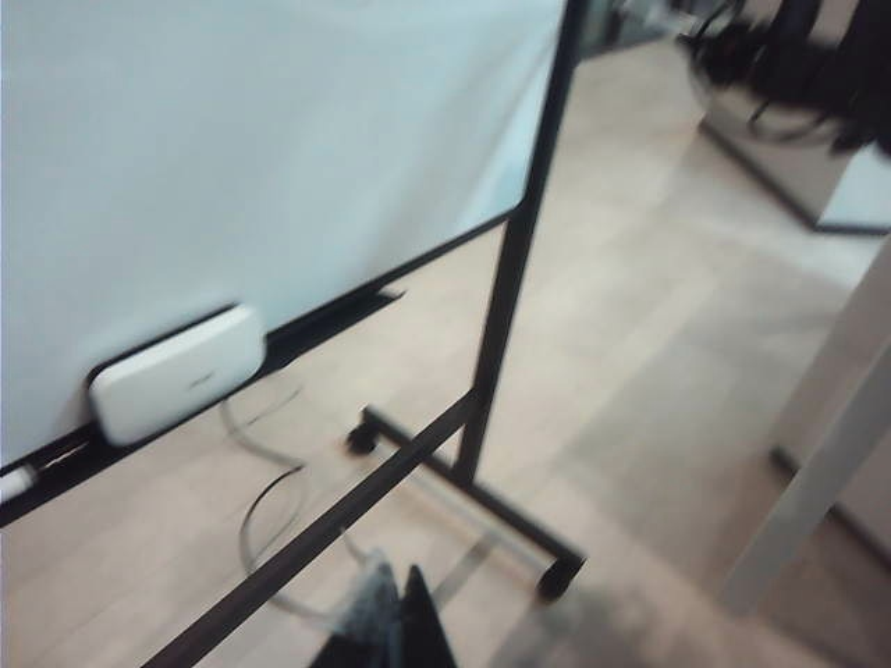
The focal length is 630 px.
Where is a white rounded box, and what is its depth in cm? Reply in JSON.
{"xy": [177, 370], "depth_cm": 45.1}
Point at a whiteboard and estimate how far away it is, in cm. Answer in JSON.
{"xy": [251, 141], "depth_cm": 44.7}
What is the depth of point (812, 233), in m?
2.548
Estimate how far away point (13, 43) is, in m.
0.306
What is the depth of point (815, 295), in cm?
214.6
